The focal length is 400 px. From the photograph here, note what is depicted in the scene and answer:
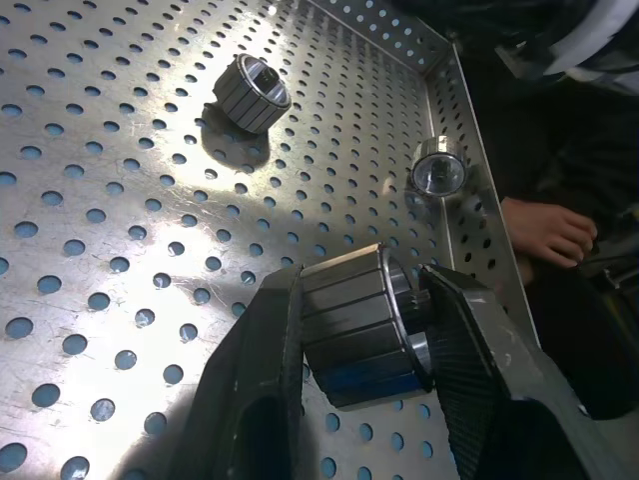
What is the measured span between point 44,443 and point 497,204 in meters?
0.241

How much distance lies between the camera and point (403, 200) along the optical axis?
0.253 m

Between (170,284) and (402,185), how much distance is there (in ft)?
0.562

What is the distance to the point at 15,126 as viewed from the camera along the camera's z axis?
5.74 inches

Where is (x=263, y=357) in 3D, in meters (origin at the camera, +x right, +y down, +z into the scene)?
(-0.009, 0.019, 0.064)

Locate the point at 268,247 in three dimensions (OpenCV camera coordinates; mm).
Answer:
(-21, 2, 176)

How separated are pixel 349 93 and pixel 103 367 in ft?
0.830

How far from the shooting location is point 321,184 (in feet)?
0.721

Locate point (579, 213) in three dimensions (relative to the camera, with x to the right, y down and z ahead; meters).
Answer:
(0.431, -0.049, 0.629)

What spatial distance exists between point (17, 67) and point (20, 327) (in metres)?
0.116

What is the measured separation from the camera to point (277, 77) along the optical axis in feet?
0.683

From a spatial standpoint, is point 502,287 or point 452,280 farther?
point 502,287

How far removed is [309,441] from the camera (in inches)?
5.30

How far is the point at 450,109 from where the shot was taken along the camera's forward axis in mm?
333

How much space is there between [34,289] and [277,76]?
0.151m

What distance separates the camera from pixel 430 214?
259mm

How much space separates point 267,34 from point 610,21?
220 mm

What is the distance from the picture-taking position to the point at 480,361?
0.211ft

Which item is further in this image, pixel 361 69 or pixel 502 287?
pixel 361 69

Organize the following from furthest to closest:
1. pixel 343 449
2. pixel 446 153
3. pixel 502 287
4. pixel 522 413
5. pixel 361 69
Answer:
1. pixel 361 69
2. pixel 446 153
3. pixel 502 287
4. pixel 343 449
5. pixel 522 413

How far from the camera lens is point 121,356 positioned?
121mm

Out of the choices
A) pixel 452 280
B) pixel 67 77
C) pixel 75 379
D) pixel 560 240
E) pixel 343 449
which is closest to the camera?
pixel 452 280
